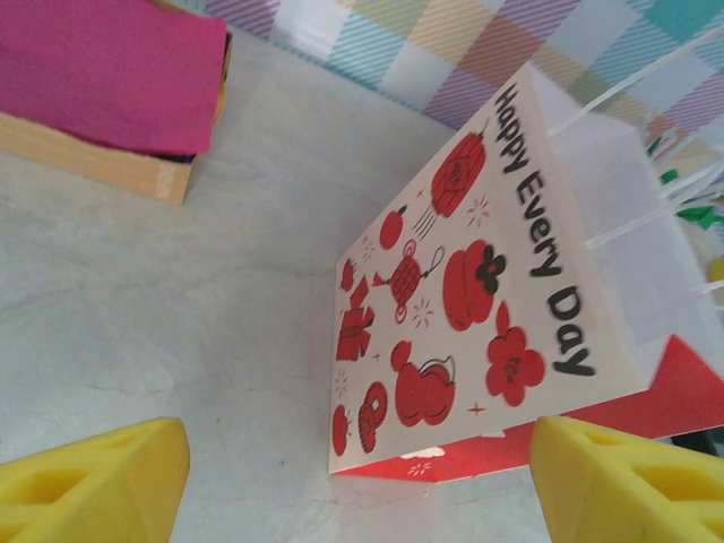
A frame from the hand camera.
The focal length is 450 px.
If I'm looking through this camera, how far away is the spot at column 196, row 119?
~40.2 cm.

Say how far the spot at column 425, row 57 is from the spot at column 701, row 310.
~53.2 cm.

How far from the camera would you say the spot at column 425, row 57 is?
~64.4 cm.

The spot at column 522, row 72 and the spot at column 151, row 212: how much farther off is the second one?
~12.9 cm.

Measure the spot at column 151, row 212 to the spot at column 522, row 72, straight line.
~32.3 cm.

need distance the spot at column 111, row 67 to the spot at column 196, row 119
~9.0 cm.

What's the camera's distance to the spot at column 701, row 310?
~24.1 cm.

